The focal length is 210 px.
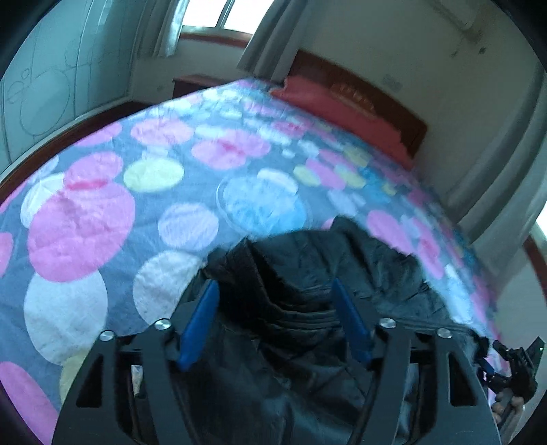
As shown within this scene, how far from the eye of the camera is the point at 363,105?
1.074 metres

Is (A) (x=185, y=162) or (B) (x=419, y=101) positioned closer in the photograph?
(A) (x=185, y=162)

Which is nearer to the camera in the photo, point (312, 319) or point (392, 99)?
point (312, 319)

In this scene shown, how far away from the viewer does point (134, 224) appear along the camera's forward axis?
0.723ft

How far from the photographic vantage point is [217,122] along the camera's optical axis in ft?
1.675

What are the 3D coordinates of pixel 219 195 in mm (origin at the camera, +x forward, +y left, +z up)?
(317, 87, 53)

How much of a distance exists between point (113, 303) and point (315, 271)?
226 mm

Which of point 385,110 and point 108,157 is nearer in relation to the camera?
point 108,157

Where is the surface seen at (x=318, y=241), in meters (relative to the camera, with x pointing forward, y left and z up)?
(0.268, -0.056, -0.016)

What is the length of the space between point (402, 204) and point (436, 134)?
1188 millimetres

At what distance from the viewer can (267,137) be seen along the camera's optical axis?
1.801ft

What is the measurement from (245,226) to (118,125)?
0.413m

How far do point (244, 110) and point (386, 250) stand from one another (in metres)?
0.654

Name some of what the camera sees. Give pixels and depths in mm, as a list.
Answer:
- dark wooden headboard (376,99): 1261 mm
- black padded jacket (342,246): 279 mm
- spotted bedcover (102,223): 200 mm
- red pillow (342,113): 1067 mm

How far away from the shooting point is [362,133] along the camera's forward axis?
107.6 cm

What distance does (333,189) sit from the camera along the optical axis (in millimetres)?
475

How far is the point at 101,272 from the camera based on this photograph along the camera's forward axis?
0.161 m

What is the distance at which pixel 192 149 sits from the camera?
0.378 metres
